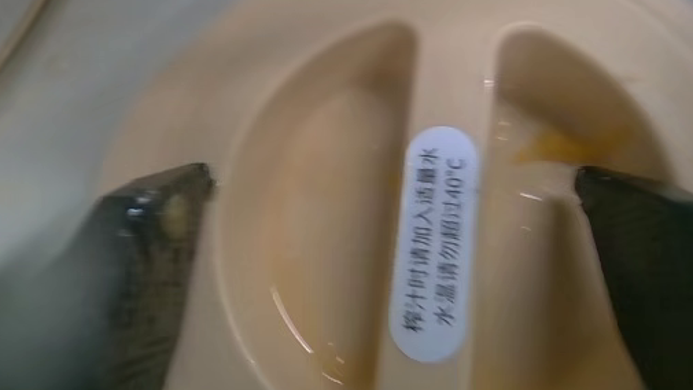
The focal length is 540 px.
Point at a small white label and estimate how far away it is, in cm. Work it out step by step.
Pixel: (437, 208)
Opposite edges: (425, 362), (442, 126)
Span in pixels = sqrt((442 - 425)^2 + (362 - 126)^2) = 237 px
Actual span: about 3.9 cm
Distance = focal length * actual span / span in pixels = 540 * 3.9 / 237 = 8.9 cm
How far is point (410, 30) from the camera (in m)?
0.102
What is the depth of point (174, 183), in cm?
8.6
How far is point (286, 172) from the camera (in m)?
0.108
